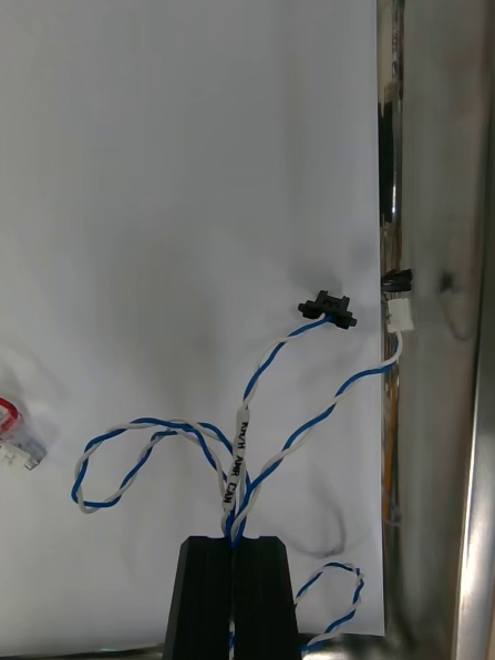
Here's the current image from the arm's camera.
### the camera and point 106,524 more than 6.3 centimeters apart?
yes

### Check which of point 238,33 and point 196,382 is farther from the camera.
point 196,382

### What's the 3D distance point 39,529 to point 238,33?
16.5 centimeters

